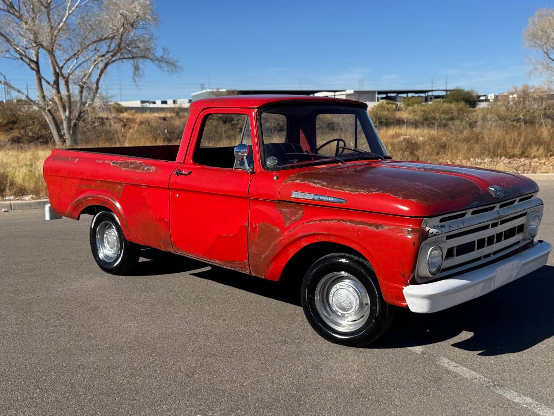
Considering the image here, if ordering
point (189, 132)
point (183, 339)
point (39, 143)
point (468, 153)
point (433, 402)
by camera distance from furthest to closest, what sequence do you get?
point (39, 143) > point (468, 153) > point (189, 132) > point (183, 339) > point (433, 402)

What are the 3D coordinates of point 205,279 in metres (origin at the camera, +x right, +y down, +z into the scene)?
(-0.77, 0.77, 5.65)

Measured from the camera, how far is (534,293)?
16.3 ft

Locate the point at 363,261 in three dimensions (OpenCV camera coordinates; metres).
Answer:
(0.61, 0.38, 3.69)

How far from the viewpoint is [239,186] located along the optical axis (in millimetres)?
4312

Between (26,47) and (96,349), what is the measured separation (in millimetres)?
28057

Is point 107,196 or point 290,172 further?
point 107,196

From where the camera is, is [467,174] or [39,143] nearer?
[467,174]

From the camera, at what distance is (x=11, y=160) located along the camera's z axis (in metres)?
15.7

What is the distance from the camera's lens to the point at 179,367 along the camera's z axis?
11.8ft

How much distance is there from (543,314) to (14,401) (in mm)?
4065

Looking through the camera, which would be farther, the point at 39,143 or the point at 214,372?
the point at 39,143

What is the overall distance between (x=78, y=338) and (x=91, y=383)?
0.82 metres

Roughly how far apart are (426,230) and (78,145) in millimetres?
27238

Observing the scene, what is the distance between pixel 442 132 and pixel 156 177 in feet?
54.3

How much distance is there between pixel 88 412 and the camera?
119 inches

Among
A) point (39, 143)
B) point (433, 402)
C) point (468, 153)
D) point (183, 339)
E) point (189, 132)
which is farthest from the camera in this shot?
point (39, 143)

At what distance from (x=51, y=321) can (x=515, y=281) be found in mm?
4452

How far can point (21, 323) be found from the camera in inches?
174

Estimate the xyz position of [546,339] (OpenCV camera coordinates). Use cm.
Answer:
(204, 99, 396)

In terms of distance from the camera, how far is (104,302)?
4926 mm

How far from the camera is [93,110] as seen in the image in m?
31.2

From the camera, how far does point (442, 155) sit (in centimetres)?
1661
